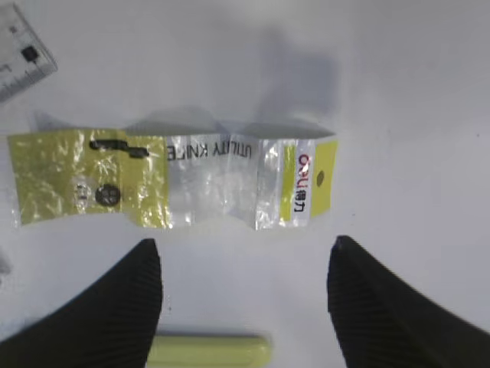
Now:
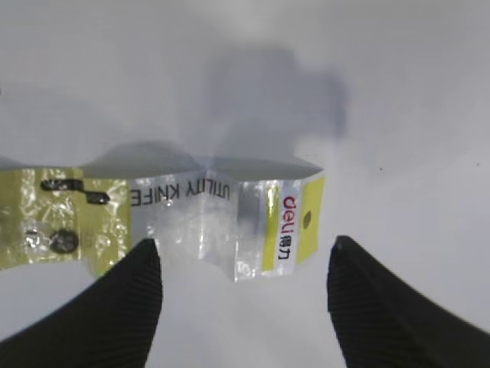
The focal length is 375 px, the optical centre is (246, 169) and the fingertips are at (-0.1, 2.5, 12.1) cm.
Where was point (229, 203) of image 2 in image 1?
[251, 161]
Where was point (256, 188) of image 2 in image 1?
[274, 146]
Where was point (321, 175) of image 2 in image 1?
[333, 138]
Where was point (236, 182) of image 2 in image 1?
[257, 141]
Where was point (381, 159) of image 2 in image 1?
[388, 125]
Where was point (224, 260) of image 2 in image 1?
[246, 213]
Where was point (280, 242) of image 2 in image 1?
[296, 196]
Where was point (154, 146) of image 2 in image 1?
[186, 110]
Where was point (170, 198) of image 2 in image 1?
[200, 156]
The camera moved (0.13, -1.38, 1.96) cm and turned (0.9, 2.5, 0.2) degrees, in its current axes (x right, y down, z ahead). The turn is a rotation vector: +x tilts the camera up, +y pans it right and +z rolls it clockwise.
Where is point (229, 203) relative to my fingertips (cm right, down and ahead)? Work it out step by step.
Match in image 1: (251, 161)
Lens distortion: small
With the camera's turn undone = (251, 161) rotated by (-0.9, -2.5, -0.2) degrees = (235, 167)
Shift in y = 167 - 203 = -36 px
Pixels from centre = 167 - 169 = -2 px
Depth = (focal length × move down - pixels from centre × move ahead) / shift = (375 × (-1.38) - (-2) × 1.96) / (-36) = (-517.5 - (-3.92)) / (-36) = -513.58 / (-36) = 14.3 cm
Right of the camera = (x - centre x) × depth / focal length = (229 - 246) × 14.3 / 375 = -0.6 cm
Down from the camera = (y - centre y) × depth / focal length = (203 - 169) × 14.3 / 375 = 1.3 cm
Offset = (right, down, depth) - fingertips = (-0.6, 1.3, 14.3) - (-0.1, 2.5, 12.1) = (-0.5, -1.2, 2.2) cm
Is that point where the fingertips would close? no
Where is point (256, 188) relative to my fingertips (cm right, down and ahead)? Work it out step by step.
Match in image 1: (274, 146)
Lens distortion: small
With the camera's turn undone = (274, 146) rotated by (-0.9, -2.5, -0.2) degrees = (258, 152)
Shift in y = 152 - 188 = -36 px
Pixels from centre = 152 - 169 = -17 px
Depth = (focal length × move down - pixels from centre × move ahead) / shift = (375 × (-1.38) - (-17) × 1.96) / (-36) = (-517.5 - (-33.32)) / (-36) = -484.18 / (-36) = 13.4 cm
Right of the camera = (x - centre x) × depth / focal length = (256 - 246) × 13.4 / 375 = 0.4 cm
Down from the camera = (y - centre y) × depth / focal length = (188 - 169) × 13.4 / 375 = 0.7 cm
Offset = (right, down, depth) - fingertips = (0.4, 0.7, 13.4) - (-0.1, 2.5, 12.1) = (0.5, -1.8, 1.3) cm
Is that point where the fingertips would close? no
